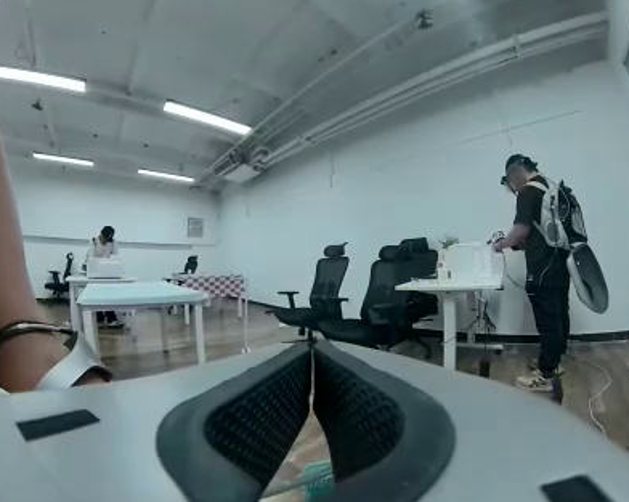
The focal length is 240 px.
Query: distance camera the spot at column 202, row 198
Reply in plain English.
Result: Maybe 580cm.
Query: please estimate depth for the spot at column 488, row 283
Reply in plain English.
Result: 117cm or so.
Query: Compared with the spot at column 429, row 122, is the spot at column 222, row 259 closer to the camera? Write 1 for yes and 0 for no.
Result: 0
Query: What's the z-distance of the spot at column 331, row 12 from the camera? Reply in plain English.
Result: 199cm or so.
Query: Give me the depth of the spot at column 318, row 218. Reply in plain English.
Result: The depth is 375cm.
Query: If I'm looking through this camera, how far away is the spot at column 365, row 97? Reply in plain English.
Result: Approximately 310cm.
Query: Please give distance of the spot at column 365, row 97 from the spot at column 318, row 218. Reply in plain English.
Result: About 199cm, straight-line.
